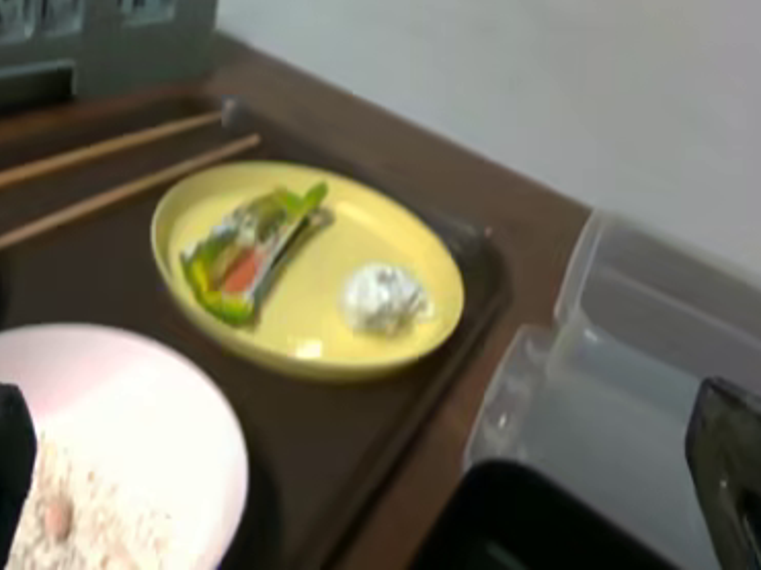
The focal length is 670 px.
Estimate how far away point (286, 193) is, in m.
0.442
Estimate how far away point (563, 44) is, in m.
0.571
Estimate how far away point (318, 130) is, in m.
0.586
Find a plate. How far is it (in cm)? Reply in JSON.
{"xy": [300, 337], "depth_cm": 35.0}
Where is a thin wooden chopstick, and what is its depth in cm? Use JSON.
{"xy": [241, 146], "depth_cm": 50.5}
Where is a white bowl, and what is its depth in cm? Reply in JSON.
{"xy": [122, 398], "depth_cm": 25.6}
